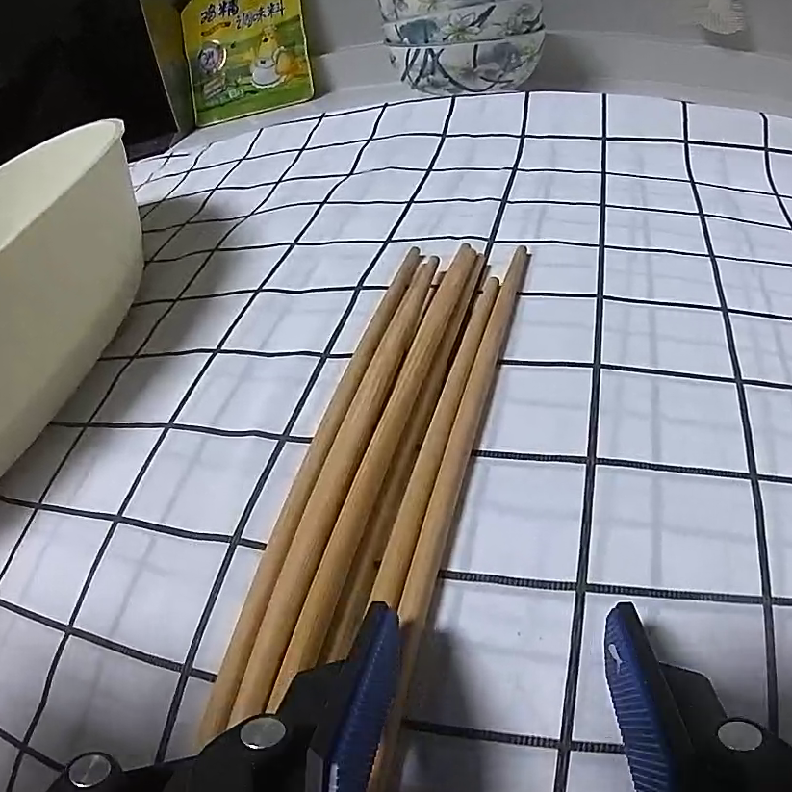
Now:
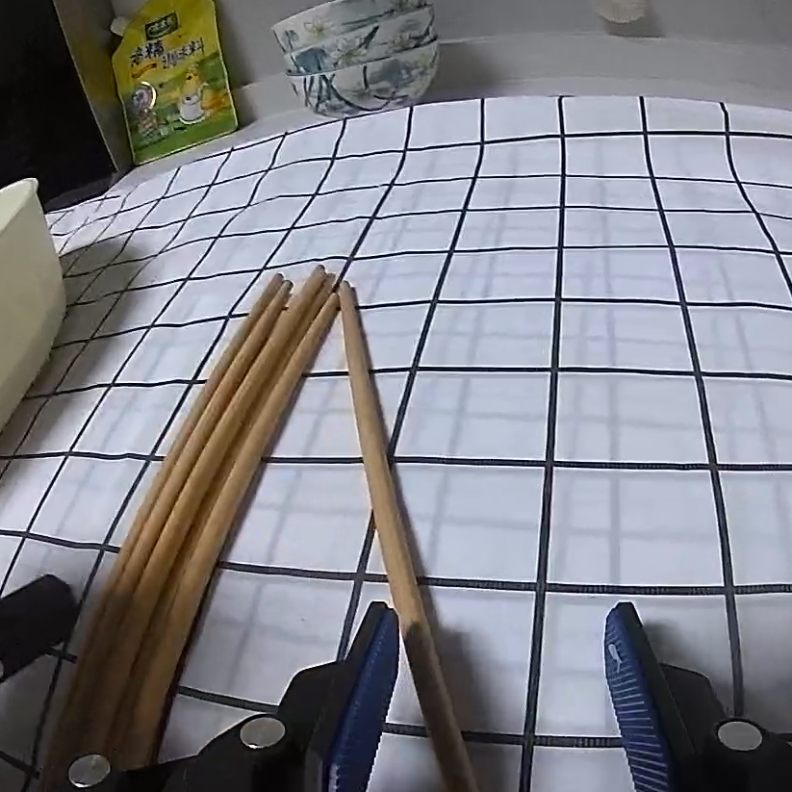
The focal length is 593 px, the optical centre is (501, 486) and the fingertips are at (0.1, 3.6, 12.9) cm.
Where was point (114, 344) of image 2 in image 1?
[210, 307]
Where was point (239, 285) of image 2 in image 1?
[362, 255]
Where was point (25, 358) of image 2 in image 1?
[107, 313]
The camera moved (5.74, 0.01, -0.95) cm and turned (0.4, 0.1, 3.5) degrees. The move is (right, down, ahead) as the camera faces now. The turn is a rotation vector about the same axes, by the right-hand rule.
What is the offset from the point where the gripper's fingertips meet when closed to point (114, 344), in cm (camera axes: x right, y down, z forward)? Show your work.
Same point in image 1: (210, 307)
Lens distortion: too large to triangulate
Estimated depth ≈ 23.7 cm
Right of the camera ≈ -18.8 cm
Down from the camera ≈ -6.9 cm
Offset = (right, down, depth) - fingertips = (-18.8, -6.9, 23.7) - (0.1, 3.6, 12.9) = (-18.9, -10.5, 10.8) cm
Between the fingers? no
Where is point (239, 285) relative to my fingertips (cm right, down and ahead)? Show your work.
Same point in image 1: (362, 255)
Lens distortion: too large to triangulate
Estimated depth ≈ 25.0 cm
Right of the camera ≈ -12.4 cm
Down from the camera ≈ -9.5 cm
Offset = (right, down, depth) - fingertips = (-12.4, -9.5, 25.0) - (0.1, 3.6, 12.9) = (-12.5, -13.1, 12.1) cm
Between the fingers? no
